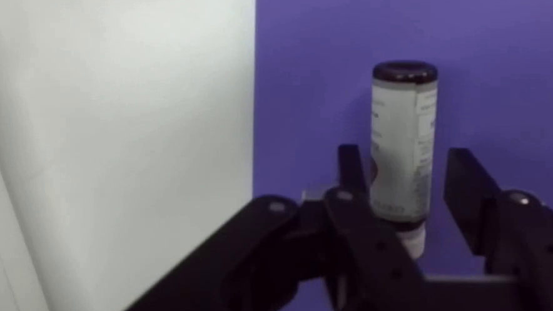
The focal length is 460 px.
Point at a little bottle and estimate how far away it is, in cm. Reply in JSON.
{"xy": [401, 147], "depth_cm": 17.1}
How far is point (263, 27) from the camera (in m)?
0.197
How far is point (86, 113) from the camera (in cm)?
20.7
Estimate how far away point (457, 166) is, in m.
0.161
